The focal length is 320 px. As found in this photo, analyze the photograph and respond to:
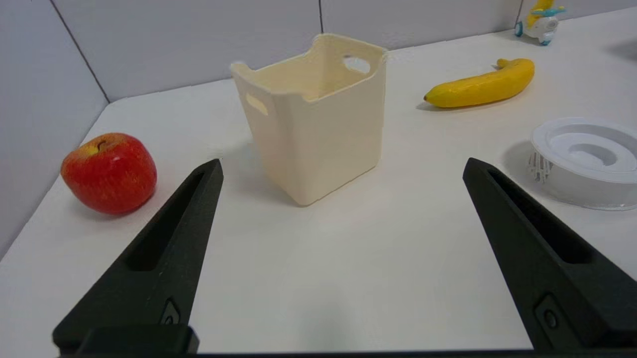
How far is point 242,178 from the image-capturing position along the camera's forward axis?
1.198 feet

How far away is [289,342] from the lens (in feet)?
0.716

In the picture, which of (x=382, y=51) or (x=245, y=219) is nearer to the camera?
(x=382, y=51)

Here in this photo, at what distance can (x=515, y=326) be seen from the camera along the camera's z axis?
21.0 centimetres

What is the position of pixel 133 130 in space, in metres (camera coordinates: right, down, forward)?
(-0.288, -0.080, 0.484)

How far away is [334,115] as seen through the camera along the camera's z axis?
27.3 centimetres

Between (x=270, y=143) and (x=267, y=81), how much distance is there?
0.073m

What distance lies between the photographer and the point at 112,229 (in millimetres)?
322

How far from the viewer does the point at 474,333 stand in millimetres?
210

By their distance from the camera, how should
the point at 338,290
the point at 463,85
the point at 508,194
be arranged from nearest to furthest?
the point at 508,194 < the point at 338,290 < the point at 463,85

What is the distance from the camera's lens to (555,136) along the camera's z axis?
0.322 metres

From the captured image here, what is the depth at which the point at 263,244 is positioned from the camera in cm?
28.7

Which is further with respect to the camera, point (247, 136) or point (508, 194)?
point (247, 136)

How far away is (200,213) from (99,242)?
28.3 cm

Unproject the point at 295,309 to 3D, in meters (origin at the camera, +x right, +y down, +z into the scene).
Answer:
(-0.021, 0.093, 0.237)

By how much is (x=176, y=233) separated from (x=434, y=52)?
2.071 ft

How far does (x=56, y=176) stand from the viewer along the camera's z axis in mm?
409

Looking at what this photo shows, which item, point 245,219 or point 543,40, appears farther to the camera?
point 543,40

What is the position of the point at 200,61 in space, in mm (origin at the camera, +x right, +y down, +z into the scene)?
(-222, -220, 578)

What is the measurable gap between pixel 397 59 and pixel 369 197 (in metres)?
0.380

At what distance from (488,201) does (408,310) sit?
0.147 meters

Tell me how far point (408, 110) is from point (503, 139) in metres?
0.128

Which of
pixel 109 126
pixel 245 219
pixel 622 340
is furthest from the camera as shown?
pixel 109 126
